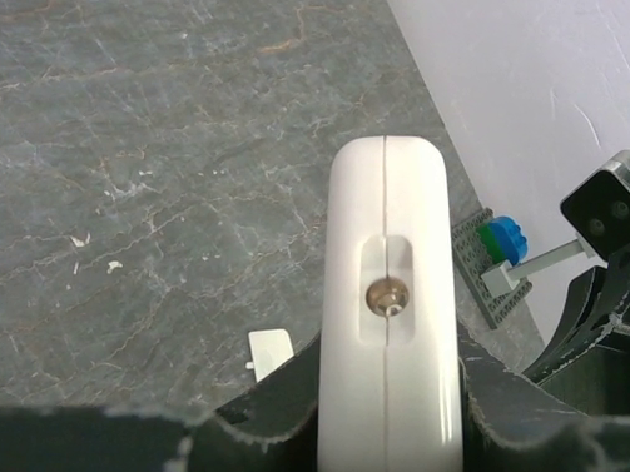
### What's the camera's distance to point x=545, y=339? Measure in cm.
69.2

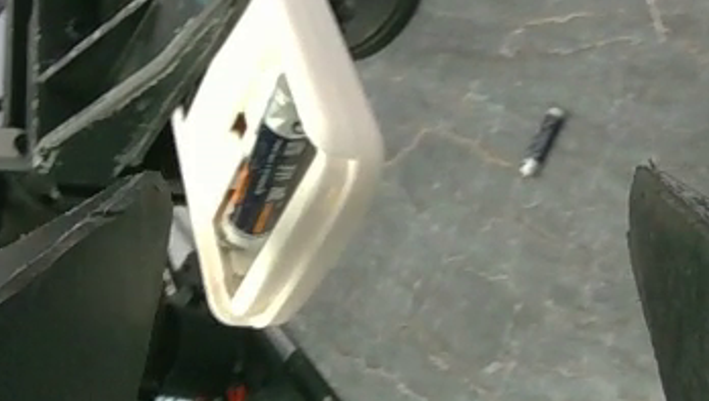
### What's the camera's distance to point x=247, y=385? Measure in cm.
62.6

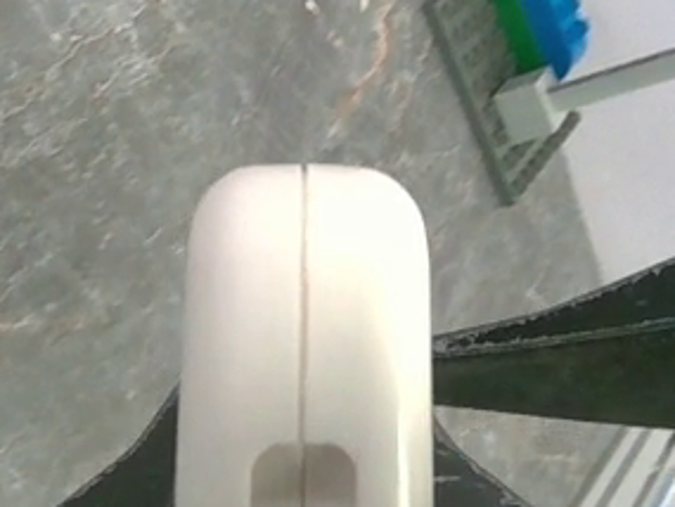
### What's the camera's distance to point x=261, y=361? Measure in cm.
6.3

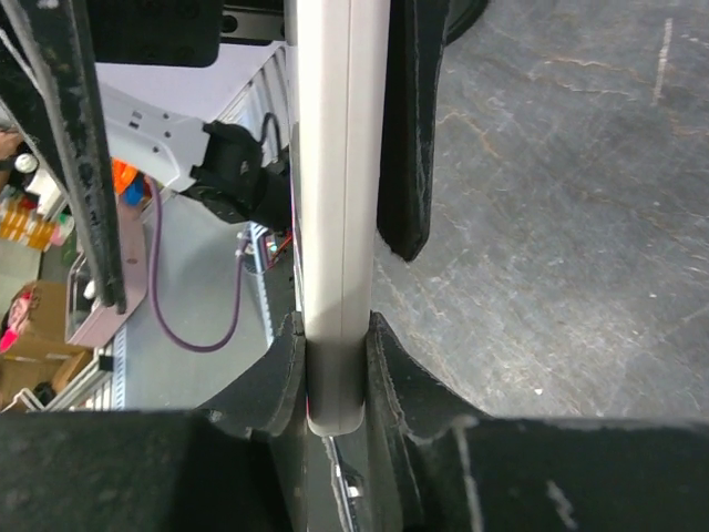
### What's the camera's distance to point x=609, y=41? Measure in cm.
37.7

